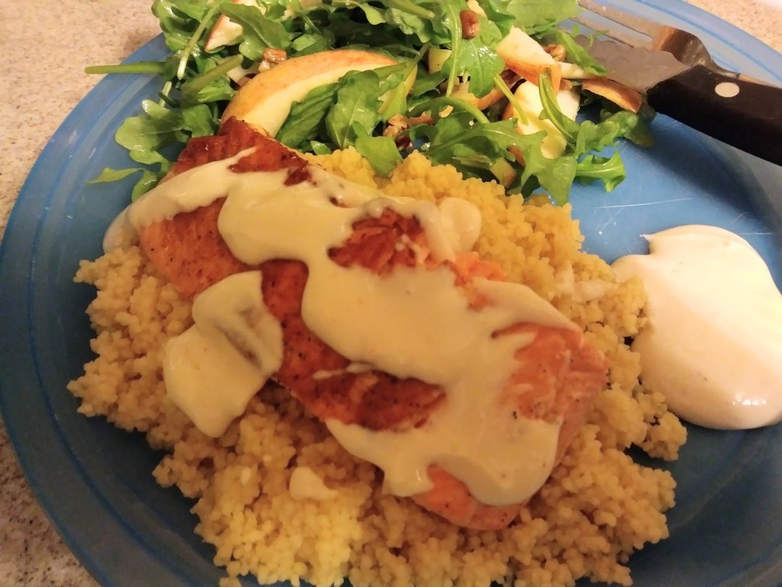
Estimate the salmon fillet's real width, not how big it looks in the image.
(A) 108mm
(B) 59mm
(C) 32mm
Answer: (B)
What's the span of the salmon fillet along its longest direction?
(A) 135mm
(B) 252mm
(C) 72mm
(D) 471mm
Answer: (A)
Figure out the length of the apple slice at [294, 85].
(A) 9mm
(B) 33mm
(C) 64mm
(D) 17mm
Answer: (C)
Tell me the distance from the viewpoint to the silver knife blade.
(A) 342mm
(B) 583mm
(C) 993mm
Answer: (A)
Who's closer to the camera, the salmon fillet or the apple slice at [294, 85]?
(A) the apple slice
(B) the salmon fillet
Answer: (B)
